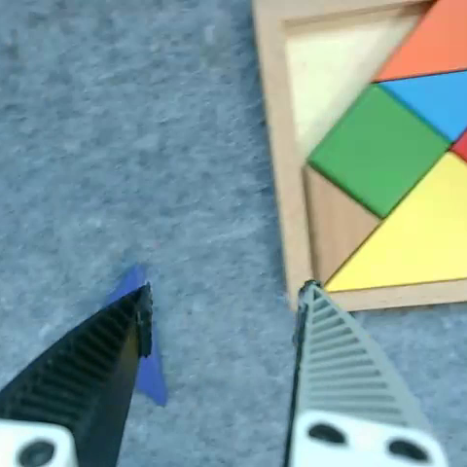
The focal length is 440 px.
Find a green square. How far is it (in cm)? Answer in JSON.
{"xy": [368, 146], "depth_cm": 15.8}
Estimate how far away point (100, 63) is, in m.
0.169
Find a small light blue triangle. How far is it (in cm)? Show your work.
Location: (441, 97)
Edge pixels: (429, 75), (436, 129)
Span in the image = sqrt((436 - 429)^2 + (129 - 75)^2) = 54 px
Actual span: about 1.9 cm
Depth = focal length * actual span / span in the image = 440 * 1.9 / 54 = 15.5 cm
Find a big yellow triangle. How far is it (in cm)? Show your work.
Location: (412, 234)
Edge pixels: (388, 217), (456, 279)
Span in the image = sqrt((456 - 388)^2 + (279 - 217)^2) = 92 px
Actual span: about 3.6 cm
Depth = focal length * actual span / span in the image = 440 * 3.6 / 92 = 17.2 cm
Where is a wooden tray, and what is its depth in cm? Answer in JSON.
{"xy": [284, 146], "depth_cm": 16.2}
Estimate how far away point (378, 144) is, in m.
0.157
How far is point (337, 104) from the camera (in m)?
0.163
